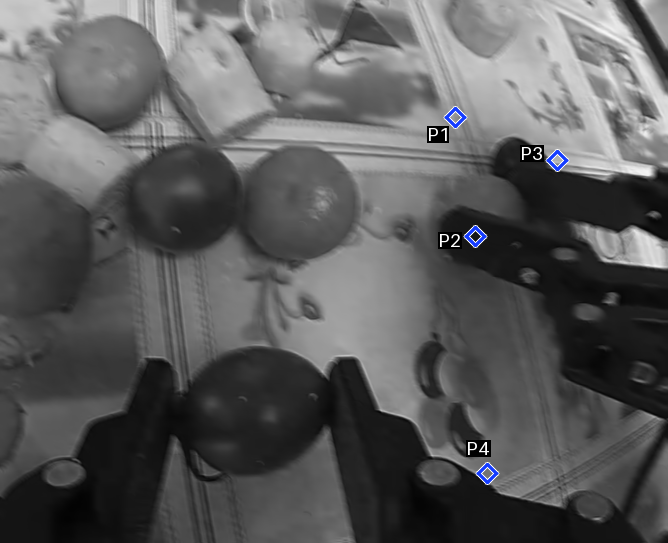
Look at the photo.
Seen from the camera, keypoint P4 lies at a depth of 18 centimeters.
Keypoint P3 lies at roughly 27 centimeters from the camera.
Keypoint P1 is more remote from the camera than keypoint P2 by 8 centimeters.
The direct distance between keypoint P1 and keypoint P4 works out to 16 centimeters.
